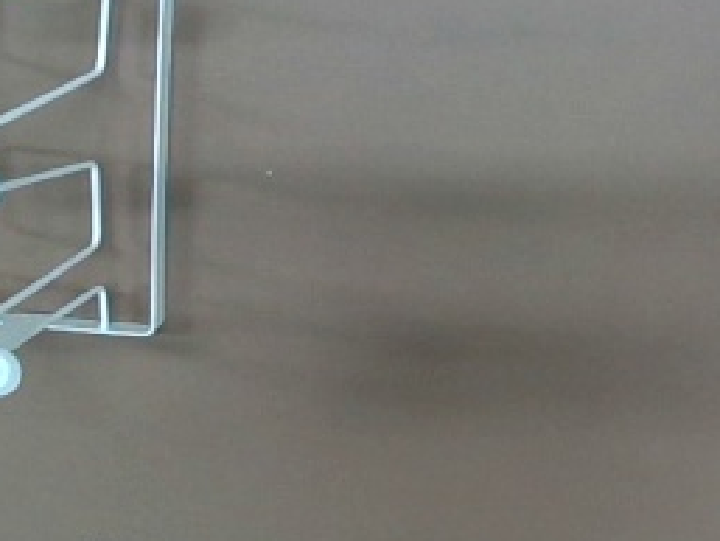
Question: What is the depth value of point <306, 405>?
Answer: 58.8 centimeters

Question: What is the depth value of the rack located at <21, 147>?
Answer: 57.2 centimeters

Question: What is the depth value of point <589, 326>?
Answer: 55.0 centimeters

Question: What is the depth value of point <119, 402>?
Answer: 60.5 centimeters

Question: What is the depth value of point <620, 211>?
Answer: 53.1 centimeters

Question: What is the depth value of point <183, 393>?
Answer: 59.7 centimeters

